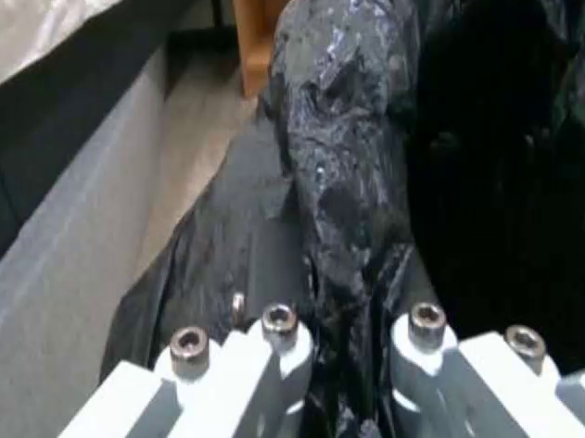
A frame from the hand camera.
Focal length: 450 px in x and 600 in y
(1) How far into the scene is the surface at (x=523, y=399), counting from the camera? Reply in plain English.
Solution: The camera is 7.5 cm from the surface at (x=523, y=399).
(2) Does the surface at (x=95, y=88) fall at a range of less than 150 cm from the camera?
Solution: Yes.
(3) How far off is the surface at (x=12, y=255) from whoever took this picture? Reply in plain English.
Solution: It's roughly 44.3 cm from the lens.
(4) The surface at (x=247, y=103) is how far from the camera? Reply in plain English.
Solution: It's roughly 108.4 cm from the lens.
